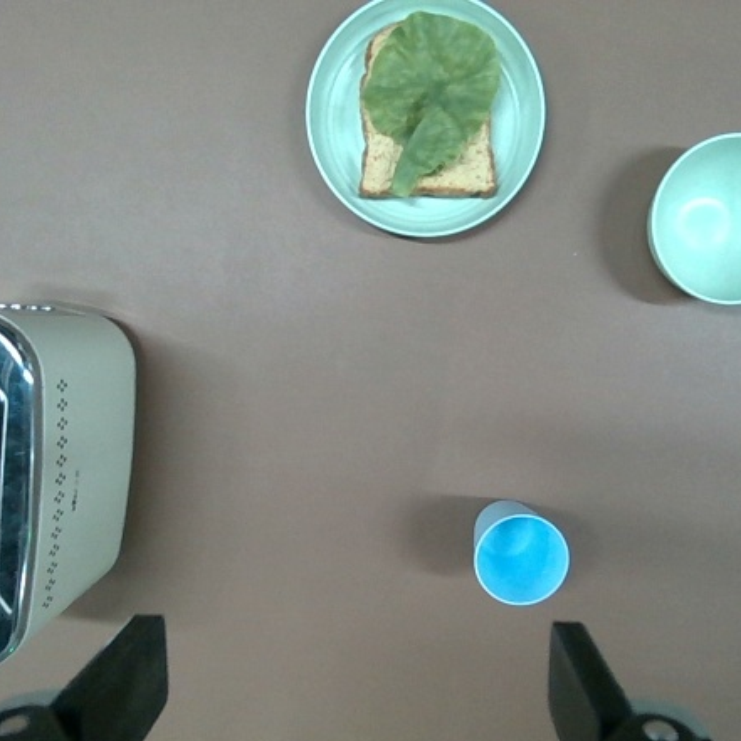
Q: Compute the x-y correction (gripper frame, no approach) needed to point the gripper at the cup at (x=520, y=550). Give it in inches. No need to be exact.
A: right: 5 in and down: 4 in
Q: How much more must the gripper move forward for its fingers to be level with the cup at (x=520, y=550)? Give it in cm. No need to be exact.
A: 42 cm
